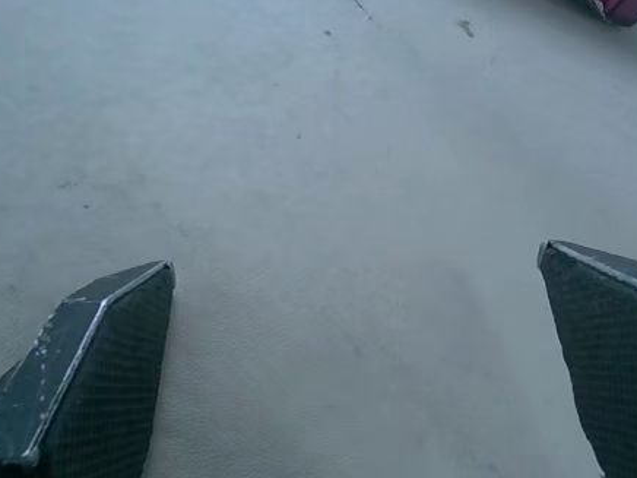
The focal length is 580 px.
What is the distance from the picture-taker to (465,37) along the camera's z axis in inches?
6.97

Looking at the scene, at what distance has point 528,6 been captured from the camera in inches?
7.95

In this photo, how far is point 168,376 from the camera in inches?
3.75

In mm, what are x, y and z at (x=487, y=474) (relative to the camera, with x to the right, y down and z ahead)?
(30, 41, 101)

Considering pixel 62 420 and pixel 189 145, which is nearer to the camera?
pixel 62 420

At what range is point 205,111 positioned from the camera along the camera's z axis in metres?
0.128

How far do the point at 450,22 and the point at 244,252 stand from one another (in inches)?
4.40

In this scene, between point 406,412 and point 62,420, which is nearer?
point 62,420

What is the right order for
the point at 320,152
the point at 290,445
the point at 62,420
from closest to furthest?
the point at 62,420 < the point at 290,445 < the point at 320,152

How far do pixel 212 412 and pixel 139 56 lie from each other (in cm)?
8.3

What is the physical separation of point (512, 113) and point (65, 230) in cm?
12.0

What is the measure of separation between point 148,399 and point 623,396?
2.53 inches

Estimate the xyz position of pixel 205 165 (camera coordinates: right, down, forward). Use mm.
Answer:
(-24, -15, 120)

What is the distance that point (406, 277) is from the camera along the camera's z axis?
0.120 metres

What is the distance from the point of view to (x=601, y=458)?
3.30 inches

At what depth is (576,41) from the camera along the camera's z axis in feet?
0.648

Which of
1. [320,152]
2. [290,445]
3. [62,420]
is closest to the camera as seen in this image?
[62,420]

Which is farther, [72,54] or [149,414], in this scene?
[72,54]

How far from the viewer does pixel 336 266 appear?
116 millimetres

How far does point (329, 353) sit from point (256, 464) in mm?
24

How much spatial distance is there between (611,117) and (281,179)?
4.44 inches

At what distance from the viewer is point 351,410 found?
0.332 feet

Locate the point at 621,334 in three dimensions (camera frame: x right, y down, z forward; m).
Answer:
(0.040, 0.013, 0.076)
